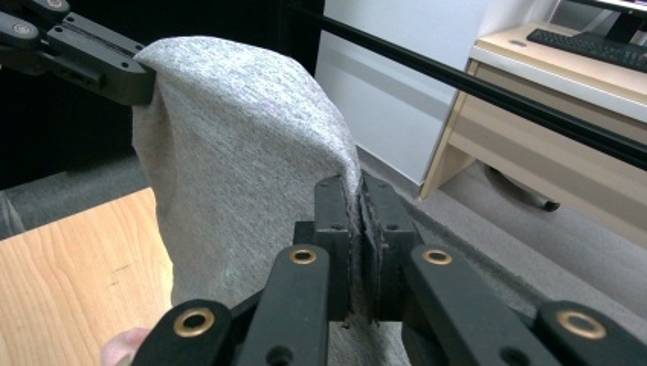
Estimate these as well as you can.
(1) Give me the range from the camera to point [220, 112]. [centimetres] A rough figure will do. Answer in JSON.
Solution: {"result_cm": 13}
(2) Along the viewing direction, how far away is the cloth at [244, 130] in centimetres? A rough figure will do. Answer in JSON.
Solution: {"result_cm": 12}
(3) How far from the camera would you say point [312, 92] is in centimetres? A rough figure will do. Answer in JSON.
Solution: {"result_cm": 13}
